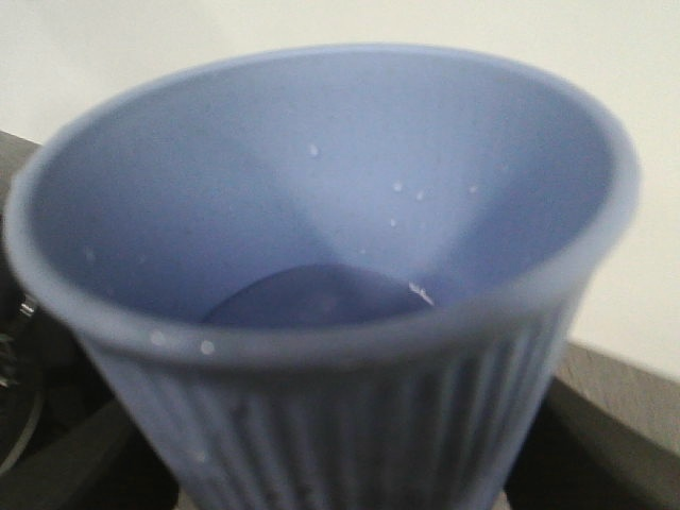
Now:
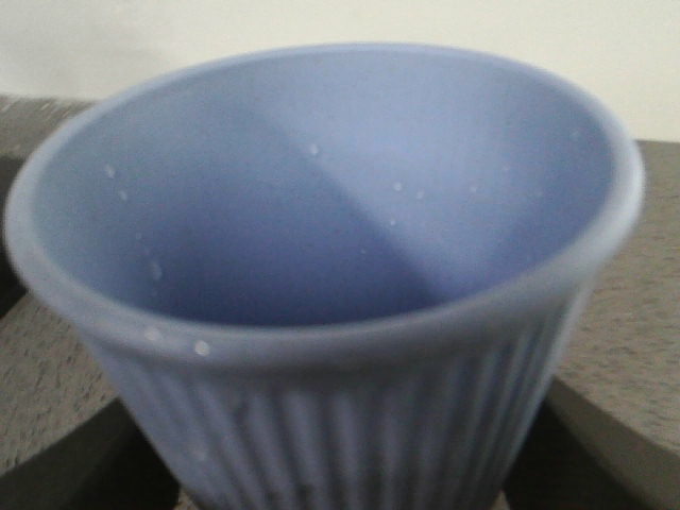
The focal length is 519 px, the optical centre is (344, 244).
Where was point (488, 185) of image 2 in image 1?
moved
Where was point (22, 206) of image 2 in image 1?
moved
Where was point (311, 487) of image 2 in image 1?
moved
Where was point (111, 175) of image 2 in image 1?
moved
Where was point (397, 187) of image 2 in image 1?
moved
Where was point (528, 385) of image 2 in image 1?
on the gripper
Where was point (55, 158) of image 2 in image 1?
moved
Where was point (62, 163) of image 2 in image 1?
moved
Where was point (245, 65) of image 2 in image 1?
moved
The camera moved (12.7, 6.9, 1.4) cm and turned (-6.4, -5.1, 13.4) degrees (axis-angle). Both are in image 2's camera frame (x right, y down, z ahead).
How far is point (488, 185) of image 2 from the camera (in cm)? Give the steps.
Match in image 1: it moved, so can't triangulate
Depth by eye ≈ 9.8 cm
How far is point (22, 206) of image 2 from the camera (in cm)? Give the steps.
Match in image 1: it moved, so can't triangulate
Depth by eye ≈ 6.9 cm
